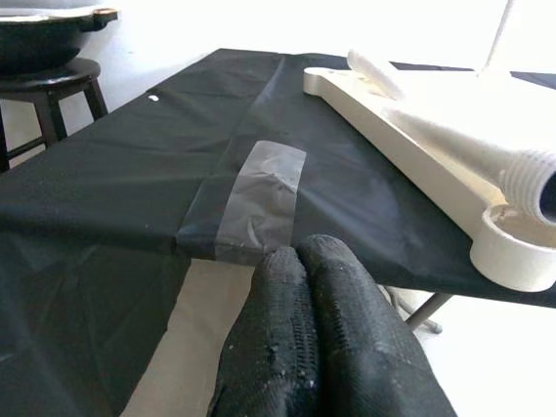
Q1. The spot at (229, 13) to the spot at (149, 195), how far? In millimetres, please.
A1. 766 millimeters

Q2. Need depth of the spot at (149, 195) from the camera. In millimetres, please.
A2. 310 millimeters

Q3. is the spot at (229, 13) more distant from the lens than the spot at (240, 187)
A3. yep

Q4. Which has the larger depth value, the spot at (116, 3) or the spot at (326, 222)?
A4. the spot at (116, 3)

Q5. Depth estimate for the spot at (305, 282), please. In millimetres, please.
A5. 76 millimeters

